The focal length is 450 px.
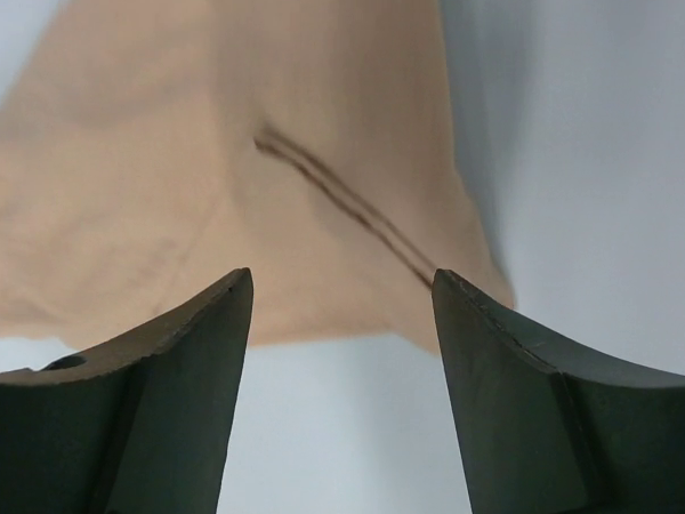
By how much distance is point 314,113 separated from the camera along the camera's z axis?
0.701ft

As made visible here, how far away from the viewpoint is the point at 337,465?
0.296 m

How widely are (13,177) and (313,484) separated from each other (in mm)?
302

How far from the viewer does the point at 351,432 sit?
0.921 ft

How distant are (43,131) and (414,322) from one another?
0.859 ft

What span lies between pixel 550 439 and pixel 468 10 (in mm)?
166

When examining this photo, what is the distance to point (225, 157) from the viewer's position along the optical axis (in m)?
0.241

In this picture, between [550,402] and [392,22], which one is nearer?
[550,402]

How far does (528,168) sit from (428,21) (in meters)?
0.074

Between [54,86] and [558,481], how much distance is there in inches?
12.51

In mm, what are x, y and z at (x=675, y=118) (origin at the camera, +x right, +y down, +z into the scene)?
(124, -52, 164)

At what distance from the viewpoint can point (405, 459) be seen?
273 mm

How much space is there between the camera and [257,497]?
340 mm

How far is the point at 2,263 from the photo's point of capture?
350mm

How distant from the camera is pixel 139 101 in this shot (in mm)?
247

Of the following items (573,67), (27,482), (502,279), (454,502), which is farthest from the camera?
(454,502)

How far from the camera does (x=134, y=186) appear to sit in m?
0.272

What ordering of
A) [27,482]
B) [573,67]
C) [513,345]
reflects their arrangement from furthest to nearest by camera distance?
[573,67] > [513,345] > [27,482]

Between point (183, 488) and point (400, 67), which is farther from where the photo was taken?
point (400, 67)

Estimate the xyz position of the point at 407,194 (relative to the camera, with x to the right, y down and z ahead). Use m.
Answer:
(0.031, -0.030, 0.212)

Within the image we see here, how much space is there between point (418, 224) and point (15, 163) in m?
0.282

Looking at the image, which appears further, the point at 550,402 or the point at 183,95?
the point at 183,95

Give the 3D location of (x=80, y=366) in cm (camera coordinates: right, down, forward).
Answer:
(-4.1, 1.7, 7.0)
